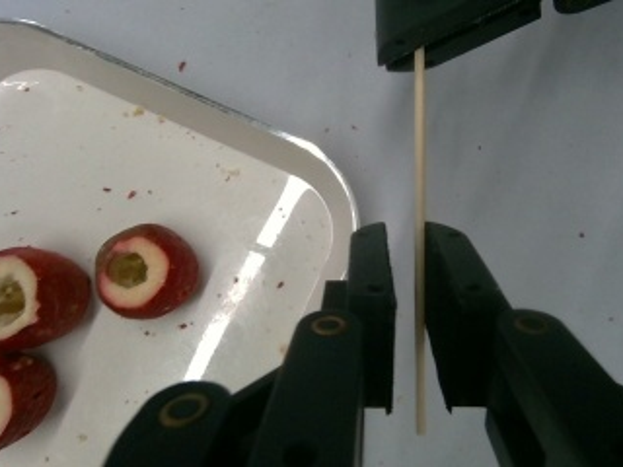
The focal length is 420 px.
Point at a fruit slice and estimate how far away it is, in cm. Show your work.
Position in the image: (24, 290)
Edge pixels: (21, 248), (21, 347)
Size in the image = 347 − 248 = 99 px
Physical size ≈ 2.9 cm
Distance = focal length × physical size / size in the image = 420 × 2.9 / 99 = 12.3 cm
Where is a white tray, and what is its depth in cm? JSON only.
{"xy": [94, 150], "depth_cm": 14.5}
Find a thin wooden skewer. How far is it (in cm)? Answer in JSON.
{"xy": [419, 53], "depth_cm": 10.7}
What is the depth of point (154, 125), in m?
0.146
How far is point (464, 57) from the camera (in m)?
0.153
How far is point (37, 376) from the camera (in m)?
0.127
